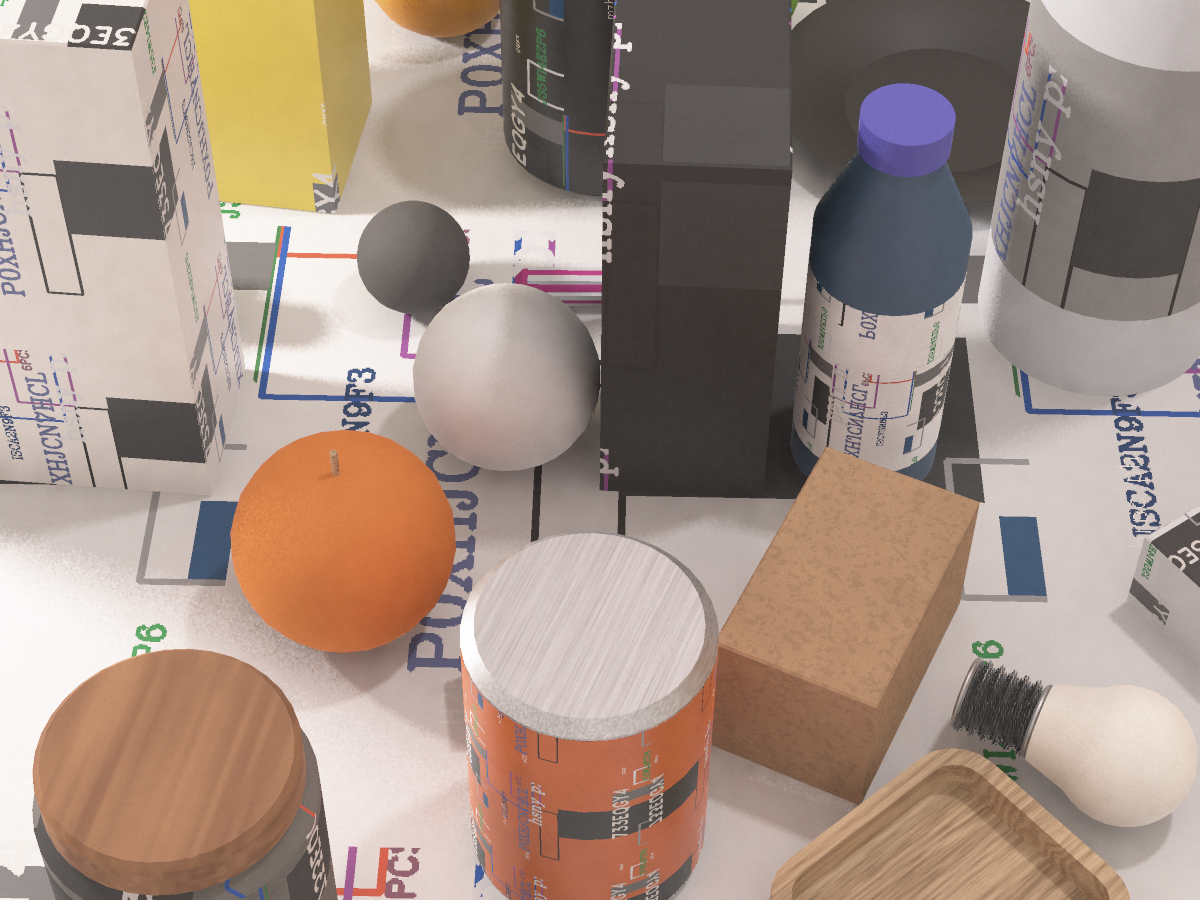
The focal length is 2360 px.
- Give me the depth of the bulb @ x=1087, y=740. Report lengths in inches. Round it.
- 29 inches
- Does the camera see the point at x=576, y=511 from a shorter distance than the jar @ x=180, y=786? (yes/no)
- no
- How far does the point at x=686, y=607 lie from the point of view of this shot? Report lengths in inches. Round it.
- 27 inches
- Tell me the distance from the viewpoint to the bottle @ x=884, y=290. Report lengths in inches. Round it.
- 30 inches
- From the camera's point of view, which is nearer: the box @ x=693, y=242 or the point at x=459, y=122?
- the box @ x=693, y=242
- Is the point at x=1110, y=322 less than 16 inches from the camera? (yes/no)
- no
- Is the camera more than 22 inches away from the point at x=563, y=529? (yes/no)
- yes
- Compute the depth of the point at x=627, y=720 in camera coordinates. Report lengths in inches. Round it.
- 26 inches
